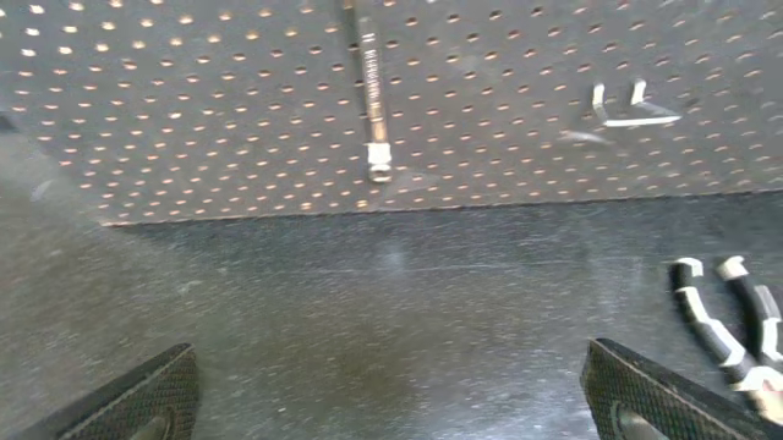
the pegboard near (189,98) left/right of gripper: left
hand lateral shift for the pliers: 0.255 m to the right
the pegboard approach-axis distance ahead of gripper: 0.222 m
